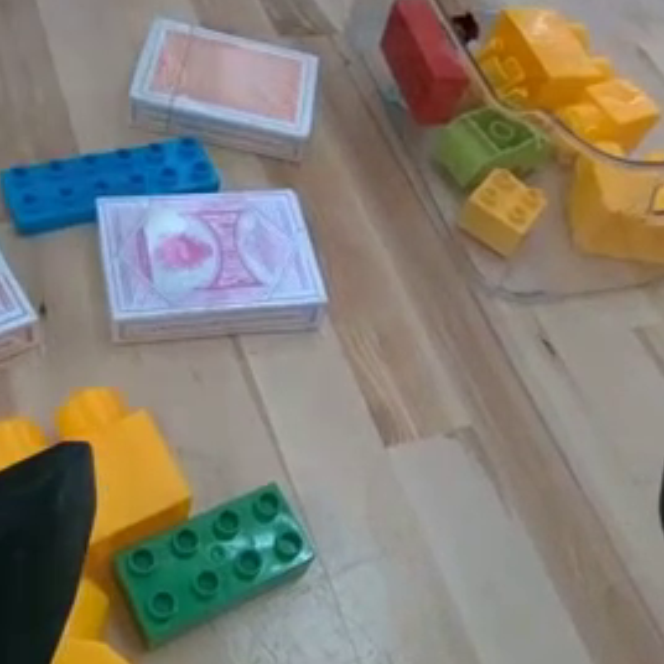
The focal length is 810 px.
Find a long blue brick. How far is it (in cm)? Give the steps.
Position in the image: (115, 184)
Edges: (2, 205), (211, 163)
Size in pixels = √((211 - 2)² + (205 - 163)²) = 213 px
Real size ≈ 9.7 cm
Distance = focal length × real size / size in pixels = 810 × 9.7 / 213 = 36.9 cm
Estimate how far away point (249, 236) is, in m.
0.361
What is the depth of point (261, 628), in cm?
28.8
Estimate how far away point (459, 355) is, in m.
0.375
